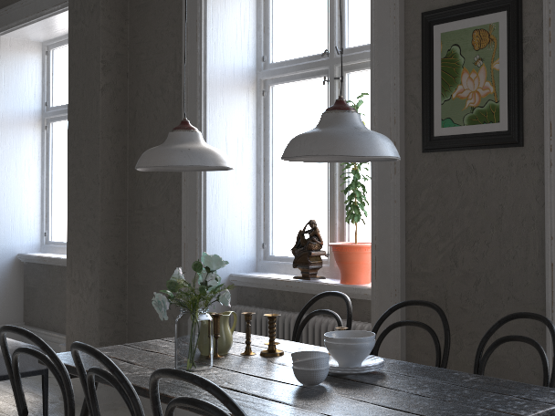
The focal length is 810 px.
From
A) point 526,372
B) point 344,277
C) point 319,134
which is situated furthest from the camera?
point 344,277

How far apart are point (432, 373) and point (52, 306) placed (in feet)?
15.6

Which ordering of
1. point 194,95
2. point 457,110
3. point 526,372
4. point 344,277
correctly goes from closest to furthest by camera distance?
point 526,372, point 457,110, point 344,277, point 194,95

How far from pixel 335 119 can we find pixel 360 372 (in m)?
0.85

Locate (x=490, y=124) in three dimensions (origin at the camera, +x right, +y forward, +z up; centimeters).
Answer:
(86, 320, 34)

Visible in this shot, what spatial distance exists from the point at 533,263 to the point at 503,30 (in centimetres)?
94

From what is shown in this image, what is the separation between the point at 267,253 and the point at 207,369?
2090mm

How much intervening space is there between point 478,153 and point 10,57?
203 inches

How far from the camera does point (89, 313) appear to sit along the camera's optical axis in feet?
17.9

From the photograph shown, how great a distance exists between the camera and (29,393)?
594 cm

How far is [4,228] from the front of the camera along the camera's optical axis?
722cm

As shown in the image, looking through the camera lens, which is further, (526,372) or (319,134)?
(526,372)

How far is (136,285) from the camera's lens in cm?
541

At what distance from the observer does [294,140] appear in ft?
8.13

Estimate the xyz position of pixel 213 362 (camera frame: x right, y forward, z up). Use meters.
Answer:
(-0.23, 3.07, -0.57)

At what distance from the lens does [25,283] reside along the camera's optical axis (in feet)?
24.0

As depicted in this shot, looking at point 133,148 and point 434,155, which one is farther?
point 133,148

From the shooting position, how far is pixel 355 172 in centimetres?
412

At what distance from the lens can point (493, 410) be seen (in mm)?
2257

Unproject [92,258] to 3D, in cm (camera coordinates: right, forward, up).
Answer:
(-119, 544, -33)

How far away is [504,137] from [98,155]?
3.05 metres

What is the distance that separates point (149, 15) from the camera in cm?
529

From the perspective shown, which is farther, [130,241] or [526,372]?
[130,241]
